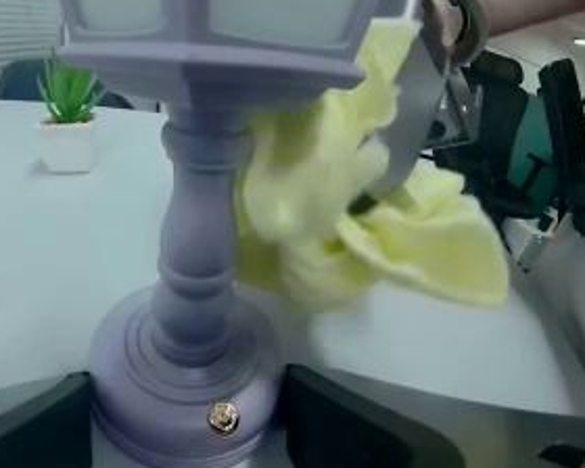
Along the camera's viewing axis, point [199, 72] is 35 mm out.
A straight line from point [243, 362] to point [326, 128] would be 75 mm long.
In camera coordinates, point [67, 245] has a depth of 152 mm.
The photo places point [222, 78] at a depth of 41 mm.
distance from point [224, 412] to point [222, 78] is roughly 88 mm
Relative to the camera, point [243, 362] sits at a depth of 98 mm.
